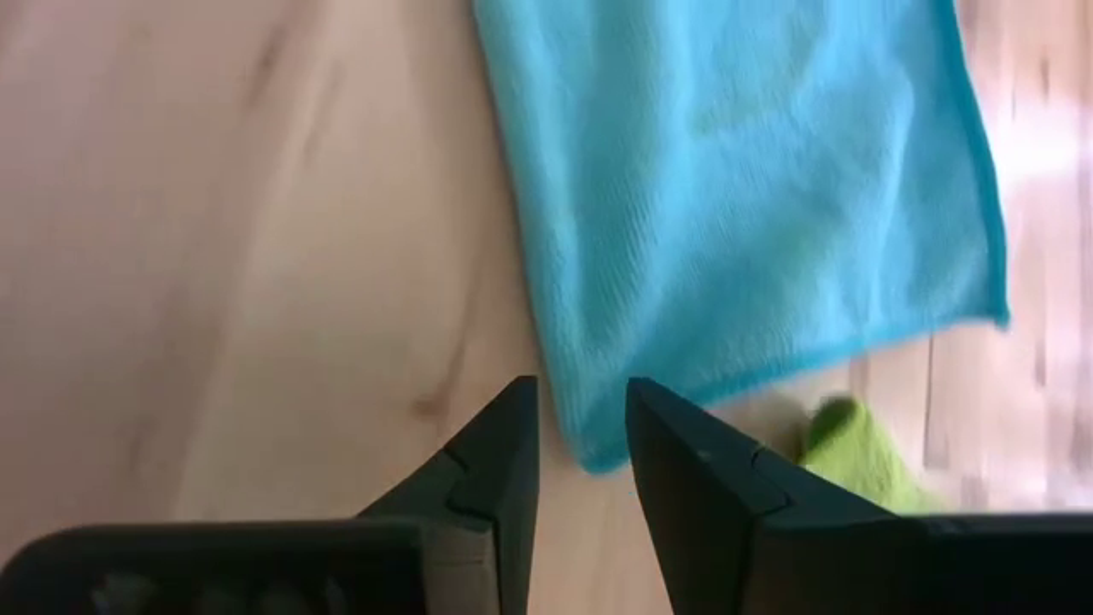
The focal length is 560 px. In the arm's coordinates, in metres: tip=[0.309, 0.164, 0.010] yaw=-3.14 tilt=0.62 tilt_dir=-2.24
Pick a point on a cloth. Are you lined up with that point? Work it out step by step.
Cloth: at (851, 455)
Where the gripper would land if lowered vertically: (556, 395)
Error right in the image ≈ 0.084 m
Error up in the image ≈ -0.017 m
Image right, in the arm's axes = (cos(yaw), sin(yaw)) = (cos(-3.14), sin(-3.14)) = (-1.000, -0.002)
Image up, in the arm's axes = (-sin(yaw), cos(yaw)) = (0.002, -1.000)
Move = error right × image right + error up × image up = 0.084 × (-1.000, -0.002) + (-0.017) × (0.002, -1.000) = (-0.084, 0.017) m
Goal = tip + move = (0.309, 0.164) + (-0.084, 0.017) = (0.225, 0.181) m
Distance to move = √((-0.084)² + 0.017²) = 0.086 m
Lined up (within 0.02 m)? 0.086 ≥ 0.02, so no
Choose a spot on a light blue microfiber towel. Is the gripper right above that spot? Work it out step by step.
Light blue microfiber towel: at (745, 139)
Where the gripper would land if lowered vertically: (556, 395)
Error right in the image ≈ 0.065 m
Error up in the image ≈ 0.075 m
Image right, in the arm's axes = (cos(yaw), sin(yaw)) = (cos(-3.14), sin(-3.14)) = (-1.000, -0.002)
Image up, in the arm's axes = (-sin(yaw), cos(yaw)) = (0.002, -1.000)
Move = error right × image right + error up × image up = 0.065 × (-1.000, -0.002) + 0.075 × (0.002, -1.000) = (-0.065, -0.075) m
Goal = tip + move = (0.309, 0.164) + (-0.065, -0.075) = (0.244, 0.089) m
Distance to move = √((-0.065)² + (-0.075)²) = 0.099 m
Lined up (within 0.02 m)? 0.099 ≥ 0.02, so no
